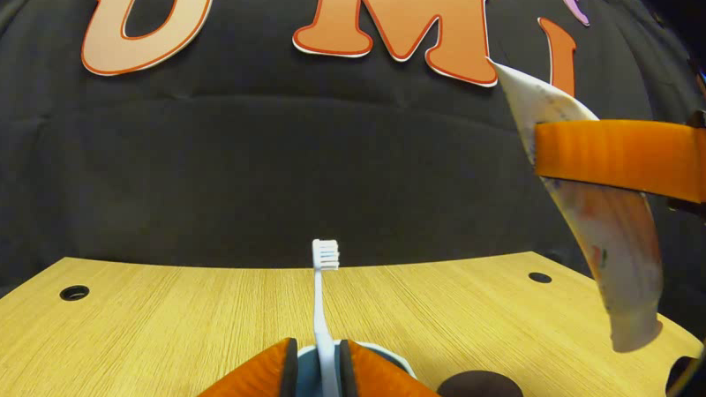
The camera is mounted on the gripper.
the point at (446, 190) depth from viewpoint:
53.2 cm
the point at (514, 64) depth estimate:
48.4 cm
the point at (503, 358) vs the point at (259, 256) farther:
the point at (259, 256)
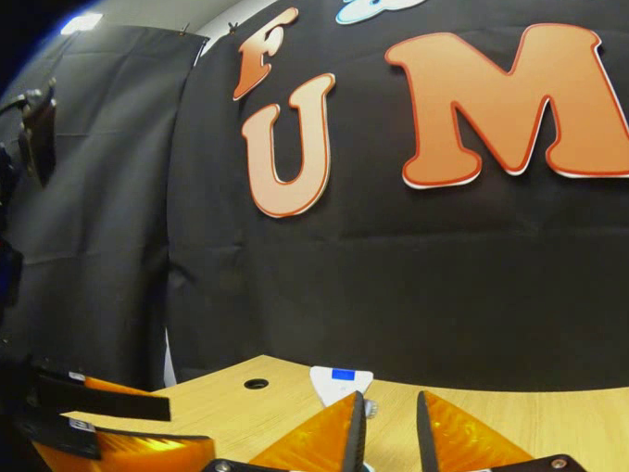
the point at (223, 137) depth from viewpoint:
75.9 cm
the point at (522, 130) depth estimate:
29.3 cm
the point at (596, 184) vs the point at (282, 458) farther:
the point at (596, 184)
